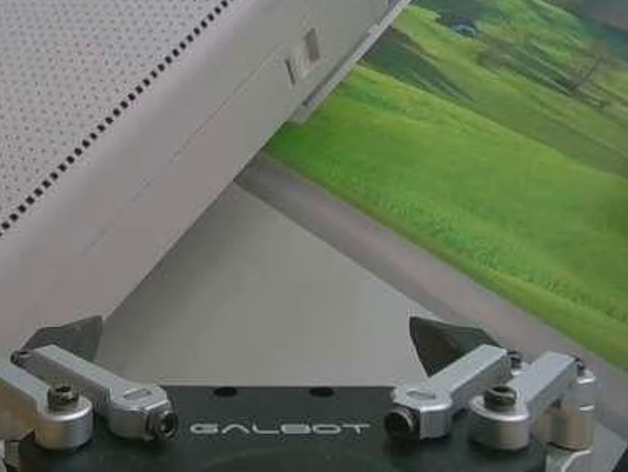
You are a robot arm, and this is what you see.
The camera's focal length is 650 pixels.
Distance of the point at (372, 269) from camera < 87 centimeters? nope
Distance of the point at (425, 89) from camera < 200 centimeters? yep
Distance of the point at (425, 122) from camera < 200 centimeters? yep
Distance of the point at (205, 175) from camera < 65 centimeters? nope
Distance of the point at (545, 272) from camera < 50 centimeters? nope
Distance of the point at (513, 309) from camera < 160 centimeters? yep
